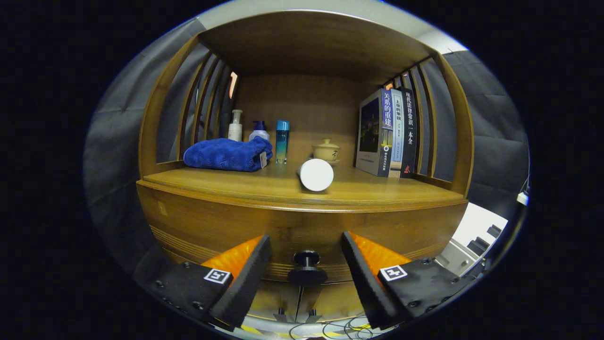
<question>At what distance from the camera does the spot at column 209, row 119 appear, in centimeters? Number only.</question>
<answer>33.7</answer>
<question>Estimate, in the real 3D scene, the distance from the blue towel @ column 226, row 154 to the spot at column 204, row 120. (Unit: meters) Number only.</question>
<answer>0.179</answer>
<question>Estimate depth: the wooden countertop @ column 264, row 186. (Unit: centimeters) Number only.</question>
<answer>19.3</answer>
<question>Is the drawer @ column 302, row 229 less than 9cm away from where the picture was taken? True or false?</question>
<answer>False.</answer>
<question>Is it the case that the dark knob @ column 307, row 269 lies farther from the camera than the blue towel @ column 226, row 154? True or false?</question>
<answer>False.</answer>
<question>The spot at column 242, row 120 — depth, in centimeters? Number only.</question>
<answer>49.0</answer>
